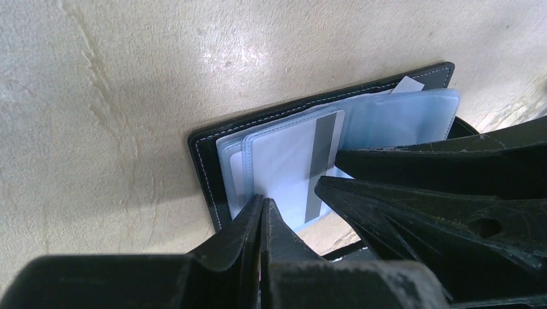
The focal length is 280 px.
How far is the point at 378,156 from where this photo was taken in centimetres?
14.8

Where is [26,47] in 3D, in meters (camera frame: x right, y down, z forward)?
(-0.073, -0.032, 0.080)

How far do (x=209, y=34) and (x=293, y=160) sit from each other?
73 mm

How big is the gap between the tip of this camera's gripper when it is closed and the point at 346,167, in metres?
0.054

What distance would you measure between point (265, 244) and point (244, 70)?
7.0 centimetres

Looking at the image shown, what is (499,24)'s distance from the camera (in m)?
0.166

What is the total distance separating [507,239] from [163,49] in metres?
0.130

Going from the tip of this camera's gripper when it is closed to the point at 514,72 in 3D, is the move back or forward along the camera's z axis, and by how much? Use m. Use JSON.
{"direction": "forward", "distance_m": 0.061}

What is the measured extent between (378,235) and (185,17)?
0.426 feet

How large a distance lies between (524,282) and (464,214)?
2.8 centimetres

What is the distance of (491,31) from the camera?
16.7cm

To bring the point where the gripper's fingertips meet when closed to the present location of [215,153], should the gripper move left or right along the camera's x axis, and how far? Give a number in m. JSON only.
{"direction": "left", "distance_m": 0.020}

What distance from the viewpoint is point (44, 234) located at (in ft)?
0.394

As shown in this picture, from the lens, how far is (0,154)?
0.308 ft

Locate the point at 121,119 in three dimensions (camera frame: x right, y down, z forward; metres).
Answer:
(-0.059, -0.014, 0.104)

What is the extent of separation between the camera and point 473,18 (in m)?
0.153

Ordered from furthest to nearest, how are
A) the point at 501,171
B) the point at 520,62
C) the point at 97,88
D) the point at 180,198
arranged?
the point at 520,62
the point at 180,198
the point at 501,171
the point at 97,88

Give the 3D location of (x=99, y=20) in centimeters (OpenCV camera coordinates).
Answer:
(-5.4, -4.1, 8.3)

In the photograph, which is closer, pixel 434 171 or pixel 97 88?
pixel 97 88

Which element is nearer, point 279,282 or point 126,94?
point 279,282

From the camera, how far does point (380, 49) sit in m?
0.138

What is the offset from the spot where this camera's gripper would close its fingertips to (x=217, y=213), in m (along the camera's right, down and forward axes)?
(-0.025, 0.006, 0.001)

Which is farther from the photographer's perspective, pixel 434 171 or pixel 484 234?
pixel 434 171

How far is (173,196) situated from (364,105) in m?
0.109

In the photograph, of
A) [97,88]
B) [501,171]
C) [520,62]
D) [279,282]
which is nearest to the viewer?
[279,282]

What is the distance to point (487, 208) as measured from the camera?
0.097m

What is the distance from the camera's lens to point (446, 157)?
127mm
